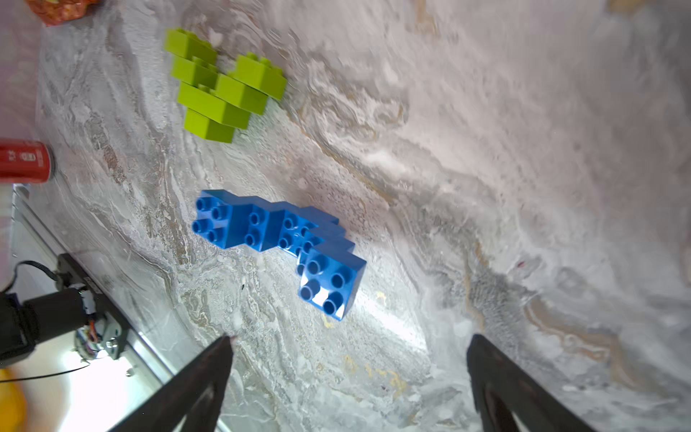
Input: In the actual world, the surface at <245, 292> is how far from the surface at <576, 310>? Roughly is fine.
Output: About 29 centimeters.
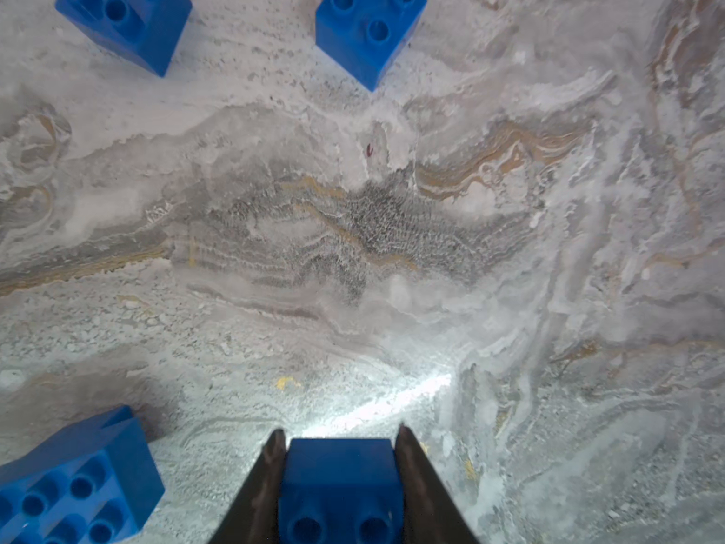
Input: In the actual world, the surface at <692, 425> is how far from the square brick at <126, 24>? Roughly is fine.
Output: About 31 centimeters.
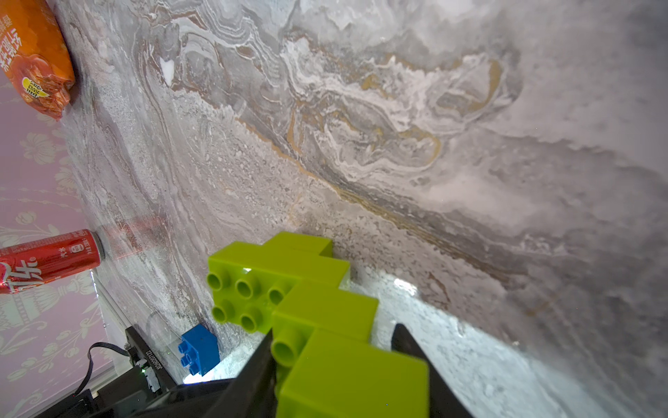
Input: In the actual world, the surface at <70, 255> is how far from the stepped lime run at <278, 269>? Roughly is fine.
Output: About 49 centimeters.
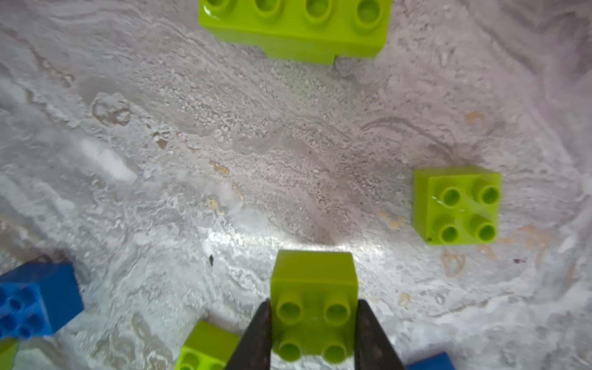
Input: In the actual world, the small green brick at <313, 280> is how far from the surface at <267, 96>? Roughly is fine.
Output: About 8 centimeters.
